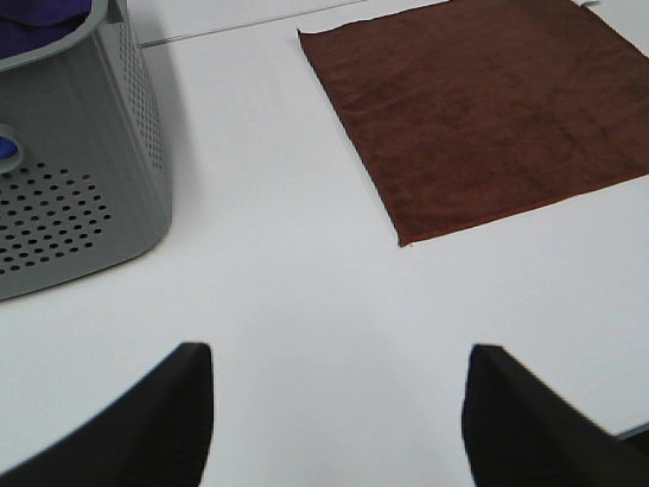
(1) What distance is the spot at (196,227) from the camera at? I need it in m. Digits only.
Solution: 0.491
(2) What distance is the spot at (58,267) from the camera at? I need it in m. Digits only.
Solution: 0.443
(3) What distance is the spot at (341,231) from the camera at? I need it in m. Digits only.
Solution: 0.478
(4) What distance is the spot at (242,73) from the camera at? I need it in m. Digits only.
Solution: 0.632
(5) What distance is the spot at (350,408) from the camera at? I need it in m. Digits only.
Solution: 0.379
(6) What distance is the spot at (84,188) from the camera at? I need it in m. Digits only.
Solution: 0.400
